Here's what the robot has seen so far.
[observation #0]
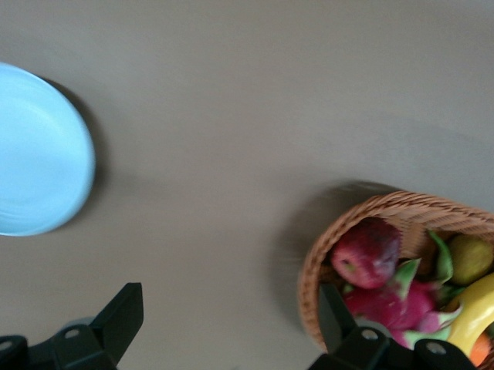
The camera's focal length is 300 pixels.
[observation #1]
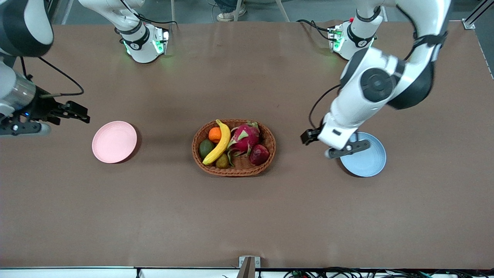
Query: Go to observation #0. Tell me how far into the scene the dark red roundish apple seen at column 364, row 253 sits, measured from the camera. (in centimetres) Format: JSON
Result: {"answer_cm": 33.3}
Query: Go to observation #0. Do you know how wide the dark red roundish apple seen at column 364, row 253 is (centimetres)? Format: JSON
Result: {"answer_cm": 7.1}
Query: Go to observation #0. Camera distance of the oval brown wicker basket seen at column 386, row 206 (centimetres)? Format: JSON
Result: {"answer_cm": 34.2}
